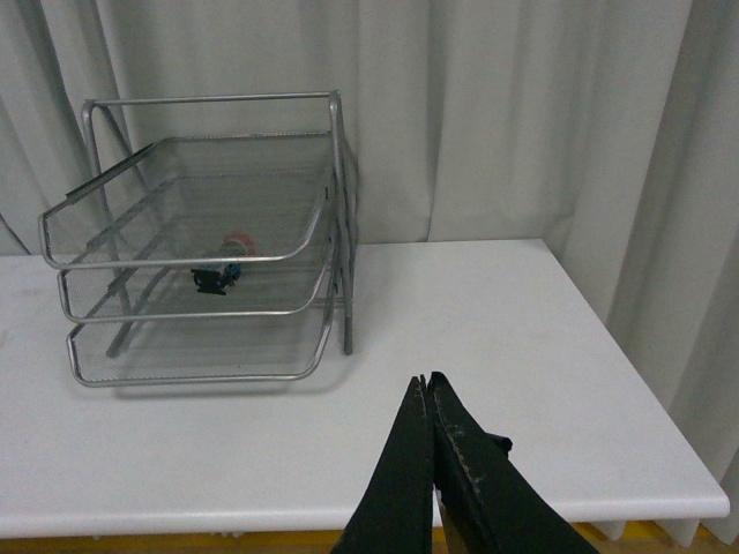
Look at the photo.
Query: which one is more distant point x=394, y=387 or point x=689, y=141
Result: point x=689, y=141
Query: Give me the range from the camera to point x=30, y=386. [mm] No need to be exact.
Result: 497 mm
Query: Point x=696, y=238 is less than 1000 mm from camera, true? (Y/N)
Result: Y
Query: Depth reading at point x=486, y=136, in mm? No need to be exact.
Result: 646 mm
